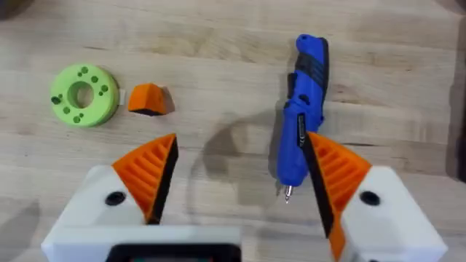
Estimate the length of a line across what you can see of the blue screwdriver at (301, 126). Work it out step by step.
True size ≈ 20.2 cm
Endpoints: (294, 186), (312, 36)
Apparent size = √((312 − 294)² + (186 − 36)²) = 151 px
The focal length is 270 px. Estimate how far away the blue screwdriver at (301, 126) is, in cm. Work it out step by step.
Depth = focal length × true size / apparent size = 270 × 20.2 / 151 = 36.1 cm
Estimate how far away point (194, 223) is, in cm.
38.4
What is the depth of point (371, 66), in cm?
39.0
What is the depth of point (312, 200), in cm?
38.4
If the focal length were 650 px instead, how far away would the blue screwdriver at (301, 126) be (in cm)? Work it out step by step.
Depth = focal length × true size / apparent size = 650 × 20.2 / 151 = 87.0 cm
